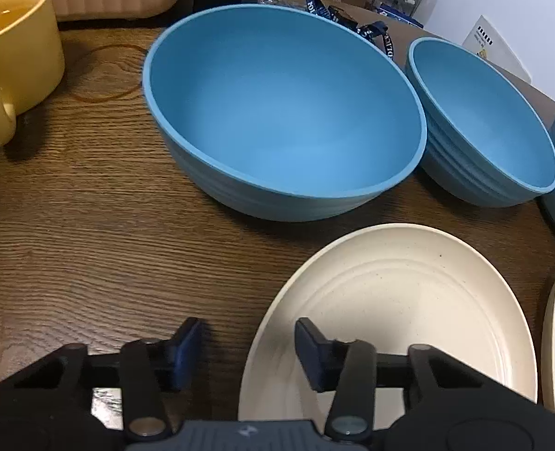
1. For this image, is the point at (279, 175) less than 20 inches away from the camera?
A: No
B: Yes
B
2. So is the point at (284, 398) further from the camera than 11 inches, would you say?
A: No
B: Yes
A
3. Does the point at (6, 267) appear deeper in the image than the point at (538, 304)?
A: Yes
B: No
B
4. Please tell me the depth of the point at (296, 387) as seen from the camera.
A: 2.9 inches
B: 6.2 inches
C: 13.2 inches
B
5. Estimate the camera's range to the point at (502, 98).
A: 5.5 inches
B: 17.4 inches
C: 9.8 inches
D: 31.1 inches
C
